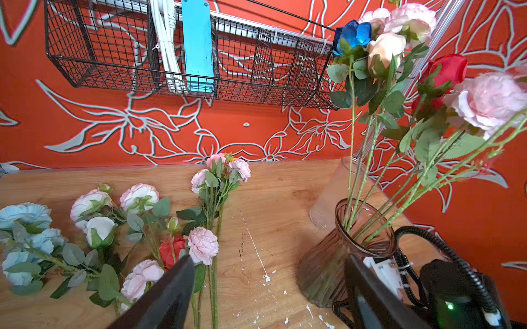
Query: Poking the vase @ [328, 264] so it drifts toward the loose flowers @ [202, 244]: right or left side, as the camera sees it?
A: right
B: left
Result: A
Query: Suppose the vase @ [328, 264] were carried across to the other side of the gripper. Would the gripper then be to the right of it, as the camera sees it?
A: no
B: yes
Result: B
